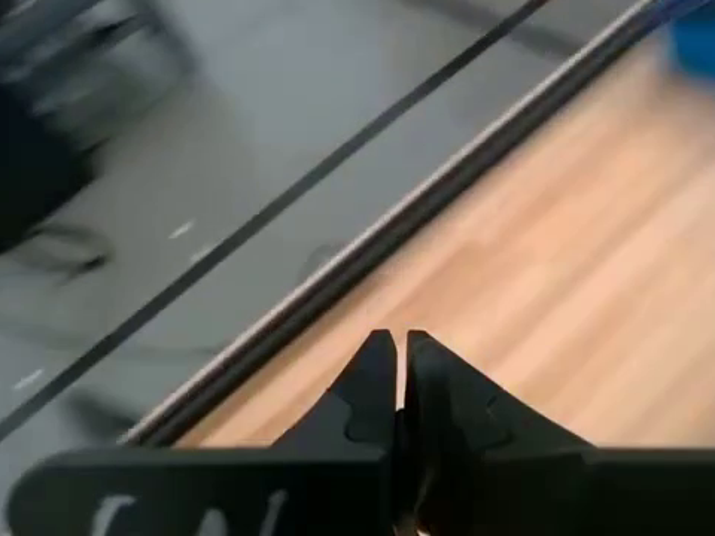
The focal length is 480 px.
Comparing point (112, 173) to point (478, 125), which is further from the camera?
point (112, 173)

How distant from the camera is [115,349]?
1.58 meters

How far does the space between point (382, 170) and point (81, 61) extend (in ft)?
5.99

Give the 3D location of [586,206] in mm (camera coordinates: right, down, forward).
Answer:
(191, -51, 401)

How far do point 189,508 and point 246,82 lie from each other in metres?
2.42

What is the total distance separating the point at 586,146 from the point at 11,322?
2052 mm

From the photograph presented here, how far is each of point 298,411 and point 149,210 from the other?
1.76 metres

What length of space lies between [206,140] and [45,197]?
0.75 meters

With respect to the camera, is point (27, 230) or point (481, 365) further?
point (27, 230)

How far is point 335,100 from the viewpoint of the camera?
1967 mm

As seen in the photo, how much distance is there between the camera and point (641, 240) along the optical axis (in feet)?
1.21

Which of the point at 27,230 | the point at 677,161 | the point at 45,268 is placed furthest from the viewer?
the point at 27,230

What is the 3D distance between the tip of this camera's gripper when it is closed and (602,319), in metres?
0.29

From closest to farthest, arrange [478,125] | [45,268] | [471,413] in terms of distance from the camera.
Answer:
1. [471,413]
2. [478,125]
3. [45,268]

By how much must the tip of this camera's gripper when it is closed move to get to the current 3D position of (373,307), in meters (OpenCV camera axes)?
(0.003, 0.013, 0.299)

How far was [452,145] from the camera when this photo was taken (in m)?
1.63

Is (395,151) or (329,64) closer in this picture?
(395,151)

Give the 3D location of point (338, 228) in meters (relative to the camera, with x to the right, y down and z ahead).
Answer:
(-0.060, -0.128, 1.581)

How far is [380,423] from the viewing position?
6.5 centimetres

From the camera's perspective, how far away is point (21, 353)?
168.8 centimetres

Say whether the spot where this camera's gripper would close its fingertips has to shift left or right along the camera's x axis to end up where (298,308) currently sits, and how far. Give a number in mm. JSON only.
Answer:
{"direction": "left", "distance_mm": 60}

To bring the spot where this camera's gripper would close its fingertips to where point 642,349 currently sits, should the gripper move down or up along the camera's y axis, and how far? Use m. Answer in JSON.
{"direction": "down", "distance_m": 0.036}

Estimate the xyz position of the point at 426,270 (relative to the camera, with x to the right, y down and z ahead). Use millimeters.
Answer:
(59, 2, 413)

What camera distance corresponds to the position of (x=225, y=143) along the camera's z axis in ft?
6.64

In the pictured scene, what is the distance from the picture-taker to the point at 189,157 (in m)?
2.04

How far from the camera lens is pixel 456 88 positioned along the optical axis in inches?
70.41

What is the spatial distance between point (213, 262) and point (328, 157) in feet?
1.86
